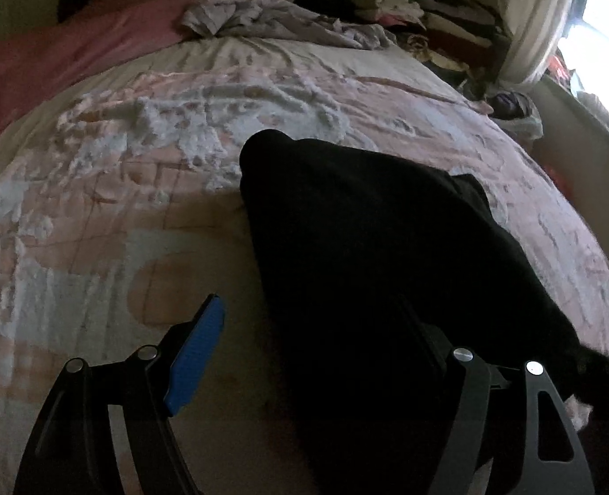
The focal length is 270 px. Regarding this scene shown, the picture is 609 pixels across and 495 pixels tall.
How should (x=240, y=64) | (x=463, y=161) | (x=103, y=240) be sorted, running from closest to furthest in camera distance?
(x=103, y=240) < (x=463, y=161) < (x=240, y=64)

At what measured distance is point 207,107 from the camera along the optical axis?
30.3cm

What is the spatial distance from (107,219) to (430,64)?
64.49 inches

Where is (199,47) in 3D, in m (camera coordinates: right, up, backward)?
(-0.274, 0.512, -0.527)

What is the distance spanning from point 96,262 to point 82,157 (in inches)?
6.41

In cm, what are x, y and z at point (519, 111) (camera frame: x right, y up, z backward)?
(114.7, 69.8, -97.6)

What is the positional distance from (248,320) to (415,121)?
38.9cm

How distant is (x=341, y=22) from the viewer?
0.662 meters

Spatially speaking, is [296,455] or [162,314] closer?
[296,455]

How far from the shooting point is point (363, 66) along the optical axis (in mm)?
554

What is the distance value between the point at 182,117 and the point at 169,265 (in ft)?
0.695

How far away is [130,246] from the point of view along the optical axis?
0.174 metres

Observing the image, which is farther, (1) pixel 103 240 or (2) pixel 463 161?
(2) pixel 463 161

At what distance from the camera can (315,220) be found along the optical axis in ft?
0.461

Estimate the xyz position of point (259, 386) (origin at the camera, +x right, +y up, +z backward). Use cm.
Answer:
(-2.5, -7.8, -13.8)

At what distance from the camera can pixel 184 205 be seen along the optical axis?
0.204 m

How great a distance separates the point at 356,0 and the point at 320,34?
3.537ft

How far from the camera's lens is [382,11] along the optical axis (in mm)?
1020

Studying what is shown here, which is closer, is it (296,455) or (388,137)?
(296,455)

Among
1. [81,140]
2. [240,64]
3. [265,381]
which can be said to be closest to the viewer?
[265,381]

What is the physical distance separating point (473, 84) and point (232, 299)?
1.726 metres

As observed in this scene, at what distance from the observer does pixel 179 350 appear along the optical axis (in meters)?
0.075

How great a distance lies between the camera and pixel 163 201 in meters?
0.202
